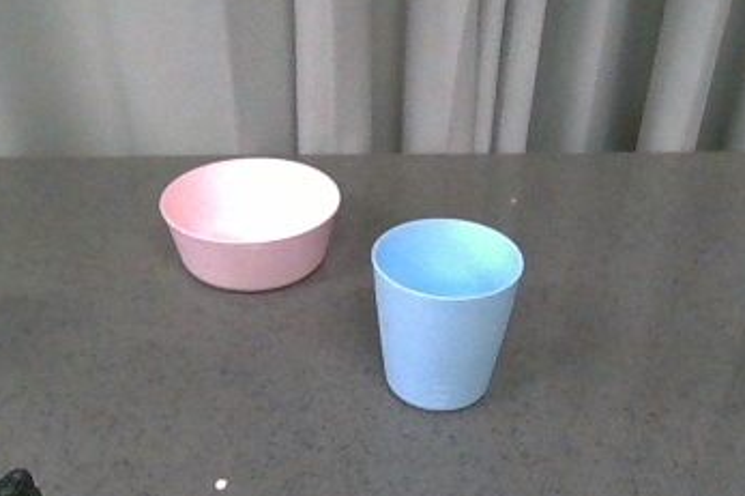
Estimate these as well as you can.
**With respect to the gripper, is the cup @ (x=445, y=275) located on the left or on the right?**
right

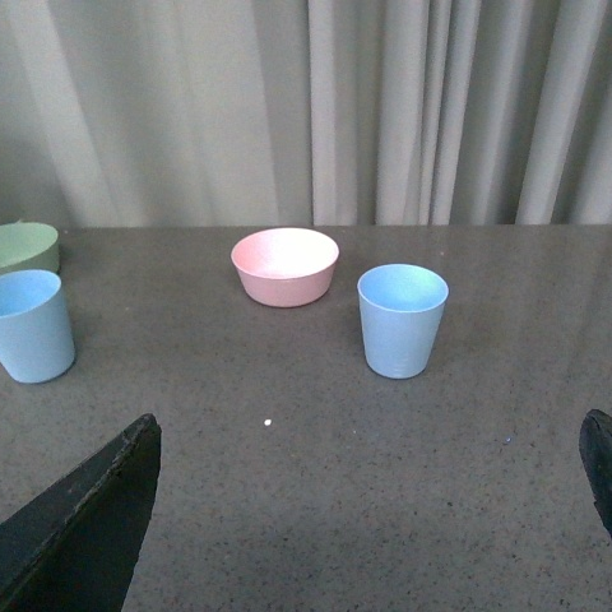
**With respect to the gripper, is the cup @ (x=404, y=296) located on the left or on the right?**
right

